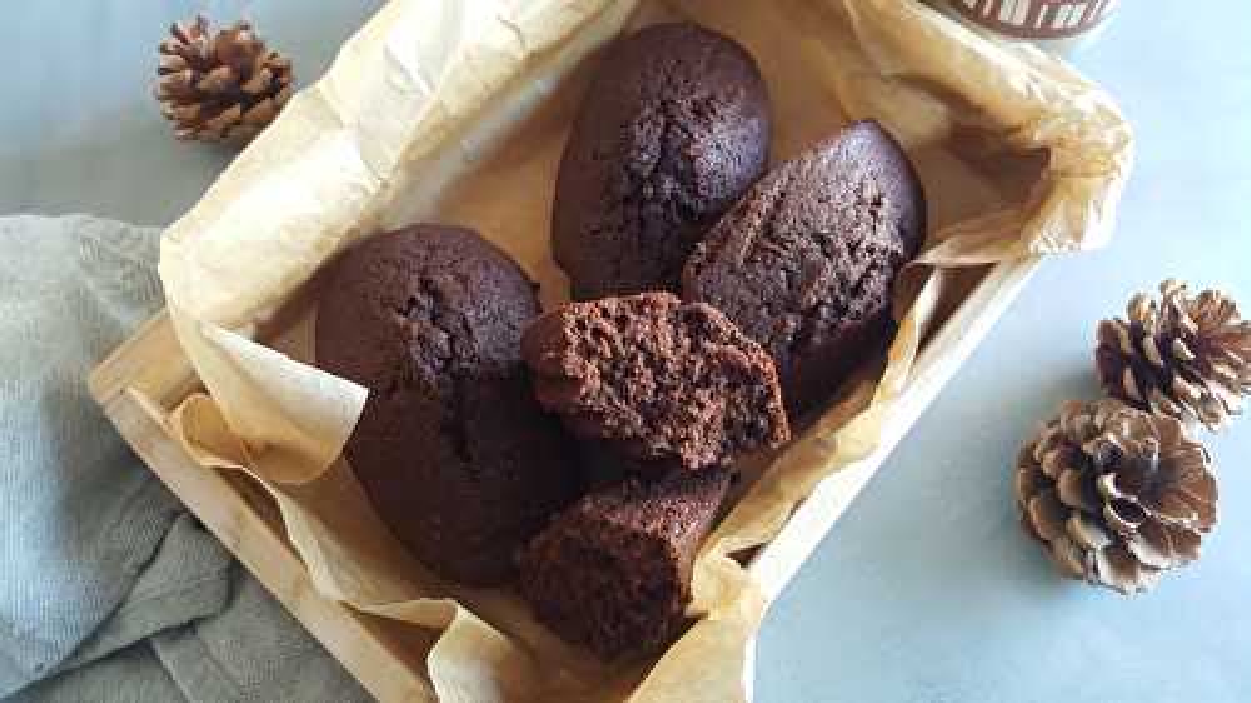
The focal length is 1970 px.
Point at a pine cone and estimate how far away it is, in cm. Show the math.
Position in the image: (1117, 494)
Opposite edges: (1022, 451), (1204, 534)
Size in pixels = √((1204 − 1022)² + (534 − 451)²) = 200 px
Actual size ≈ 5.1 cm
Depth = focal length × actual size ÷ size in pixels = 1970 × 5.1 ÷ 200 = 50.2 cm
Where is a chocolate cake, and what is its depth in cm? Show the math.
Position in the image: (446, 396)
Opposite edges: (399, 231), (499, 581)
Size in pixels = √((499 − 399)² + (581 − 231)²) = 364 px
Actual size ≈ 9.1 cm
Depth = focal length × actual size ÷ size in pixels = 1970 × 9.1 ÷ 364 = 49.2 cm
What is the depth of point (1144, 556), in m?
0.503
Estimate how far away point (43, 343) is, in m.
0.491
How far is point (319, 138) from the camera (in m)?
0.484
